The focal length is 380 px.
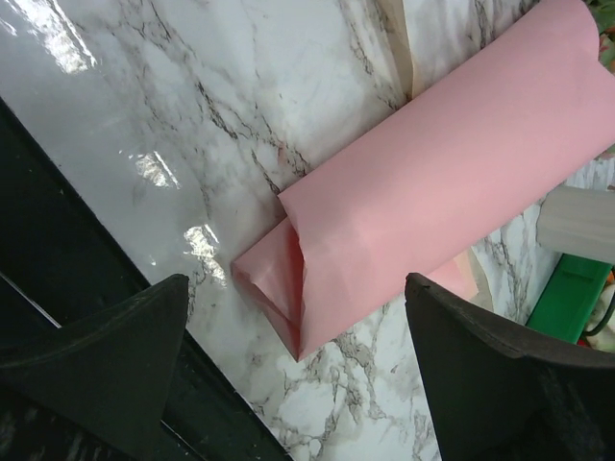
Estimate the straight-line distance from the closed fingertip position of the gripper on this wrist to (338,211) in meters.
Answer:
0.042

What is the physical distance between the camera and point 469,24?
28.1 cm

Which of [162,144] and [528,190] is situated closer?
[162,144]

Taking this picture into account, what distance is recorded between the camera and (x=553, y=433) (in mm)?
61

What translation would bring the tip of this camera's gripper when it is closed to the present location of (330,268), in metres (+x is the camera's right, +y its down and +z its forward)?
(0.015, -0.004, 0.021)

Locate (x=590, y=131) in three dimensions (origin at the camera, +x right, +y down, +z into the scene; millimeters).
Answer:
(193, -70, 256)

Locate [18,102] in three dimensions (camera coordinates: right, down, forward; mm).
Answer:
(-100, -45, 128)

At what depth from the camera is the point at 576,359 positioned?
0.206 ft

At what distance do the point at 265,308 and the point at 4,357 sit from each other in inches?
4.97

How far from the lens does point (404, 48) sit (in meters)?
0.241

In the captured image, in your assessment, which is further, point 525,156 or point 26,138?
point 525,156

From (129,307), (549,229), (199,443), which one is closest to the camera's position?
(129,307)

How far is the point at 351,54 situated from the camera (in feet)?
0.705

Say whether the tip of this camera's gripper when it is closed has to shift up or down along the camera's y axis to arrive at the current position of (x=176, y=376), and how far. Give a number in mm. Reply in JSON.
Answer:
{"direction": "down", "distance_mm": 54}

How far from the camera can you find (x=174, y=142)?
0.164m

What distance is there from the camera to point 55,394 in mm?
72

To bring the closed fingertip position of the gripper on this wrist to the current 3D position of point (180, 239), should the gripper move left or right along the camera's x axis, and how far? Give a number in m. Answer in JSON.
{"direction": "left", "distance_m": 0.054}

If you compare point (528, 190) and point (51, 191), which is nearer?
point (51, 191)

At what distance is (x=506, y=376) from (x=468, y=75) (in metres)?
0.214

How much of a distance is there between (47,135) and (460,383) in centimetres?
15.7

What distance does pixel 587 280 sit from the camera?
0.509 meters

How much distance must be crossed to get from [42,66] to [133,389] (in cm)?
11.3

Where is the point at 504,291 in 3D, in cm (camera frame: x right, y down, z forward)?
(23.0, 7.0, 44.4)

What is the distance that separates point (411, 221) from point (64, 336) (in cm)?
15.3

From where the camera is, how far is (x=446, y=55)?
0.271 meters

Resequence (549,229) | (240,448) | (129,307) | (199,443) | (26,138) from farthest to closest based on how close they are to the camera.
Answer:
(549,229) > (240,448) > (199,443) > (26,138) > (129,307)

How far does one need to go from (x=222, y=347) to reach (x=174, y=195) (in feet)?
0.286
